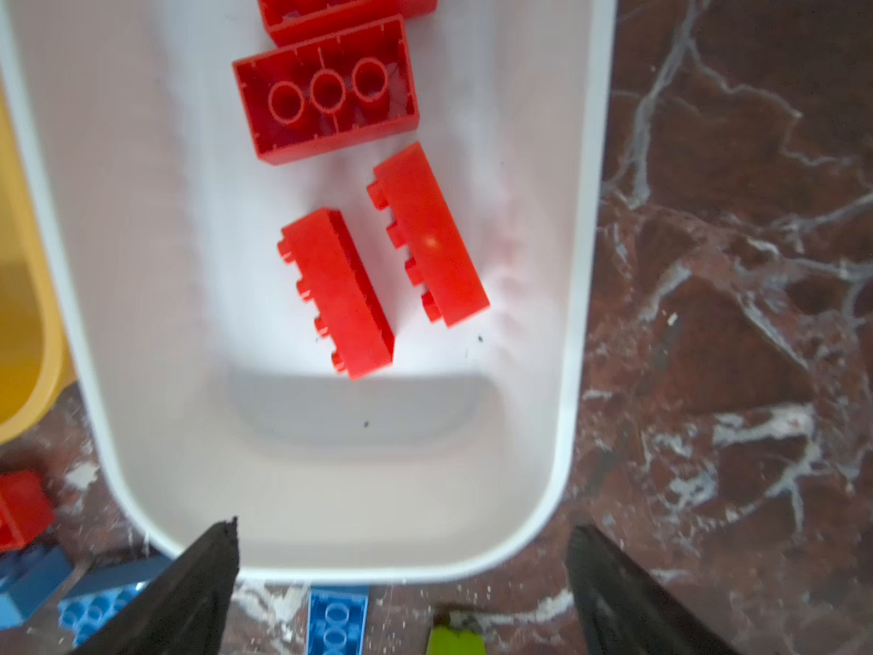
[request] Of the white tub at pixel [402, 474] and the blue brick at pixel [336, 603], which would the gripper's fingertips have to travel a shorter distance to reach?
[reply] white tub
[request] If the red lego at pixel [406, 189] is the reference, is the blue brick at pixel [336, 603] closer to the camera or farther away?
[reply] farther
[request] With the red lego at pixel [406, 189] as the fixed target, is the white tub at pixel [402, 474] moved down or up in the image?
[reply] up
